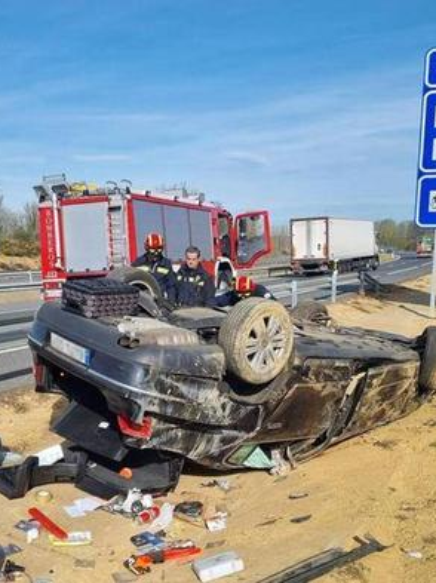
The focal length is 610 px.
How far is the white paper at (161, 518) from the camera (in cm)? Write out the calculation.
Edges: (170, 503), (154, 530)
Actual size ≈ 21.4 cm
Size in pixels = sqrt((170 - 154)^2 + (530 - 503)^2) = 31 px
Distance = focal length * actual size / size in pixels = 610 * 21.4 / 31 = 421.1 cm
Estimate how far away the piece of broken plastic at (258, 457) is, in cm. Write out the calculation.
Edges: (242, 463), (274, 463)
Actual size ≈ 24.7 cm
Size in pixels = 274 - 242 = 32 px
Distance = focal length * actual size / size in pixels = 610 * 24.7 / 32 = 470.8 cm
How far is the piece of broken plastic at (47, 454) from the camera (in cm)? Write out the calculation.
Edges: (38, 461), (63, 450)
Actual size ≈ 21.1 cm
Size in pixels = sqrt((63 - 38)^2 + (461 - 450)^2) = 27 px
Distance = focal length * actual size / size in pixels = 610 * 21.1 / 27 = 476.7 cm
